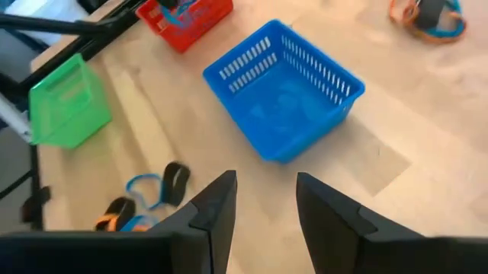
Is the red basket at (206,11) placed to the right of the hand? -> no
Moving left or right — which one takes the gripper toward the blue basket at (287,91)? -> right
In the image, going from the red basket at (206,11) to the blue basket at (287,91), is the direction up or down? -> down
